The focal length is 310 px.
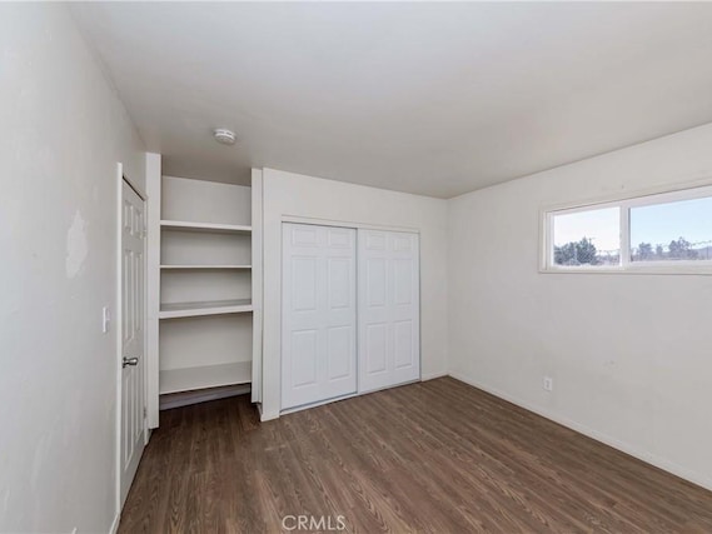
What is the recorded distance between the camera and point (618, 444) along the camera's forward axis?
231cm

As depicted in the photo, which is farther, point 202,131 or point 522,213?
point 522,213

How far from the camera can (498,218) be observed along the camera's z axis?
3.35 m

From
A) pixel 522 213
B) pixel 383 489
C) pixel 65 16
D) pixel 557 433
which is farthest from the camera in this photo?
pixel 522 213

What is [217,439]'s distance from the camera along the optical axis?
2611 mm

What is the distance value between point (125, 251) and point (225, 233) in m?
1.44

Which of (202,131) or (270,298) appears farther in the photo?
(270,298)

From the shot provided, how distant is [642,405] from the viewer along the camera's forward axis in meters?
2.18

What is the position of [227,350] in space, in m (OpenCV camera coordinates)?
(-1.43, 0.94, 3.55)

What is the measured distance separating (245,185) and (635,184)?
3.65m

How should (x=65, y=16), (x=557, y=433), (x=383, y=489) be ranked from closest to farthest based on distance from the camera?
1. (x=65, y=16)
2. (x=383, y=489)
3. (x=557, y=433)

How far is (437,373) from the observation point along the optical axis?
156 inches

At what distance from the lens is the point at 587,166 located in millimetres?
2541

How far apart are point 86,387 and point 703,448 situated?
11.6 ft

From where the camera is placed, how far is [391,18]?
1176mm

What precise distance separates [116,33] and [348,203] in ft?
7.48

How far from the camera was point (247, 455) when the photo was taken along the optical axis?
7.80 feet

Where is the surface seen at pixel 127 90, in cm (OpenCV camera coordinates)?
(-123, -95, 173)

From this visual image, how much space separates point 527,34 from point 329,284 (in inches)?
102

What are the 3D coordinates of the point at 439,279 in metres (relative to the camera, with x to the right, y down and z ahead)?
(1.13, 0.16, 4.03)

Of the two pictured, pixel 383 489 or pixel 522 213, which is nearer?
pixel 383 489

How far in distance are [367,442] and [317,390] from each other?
0.88 metres

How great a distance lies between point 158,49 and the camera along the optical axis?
1401 mm
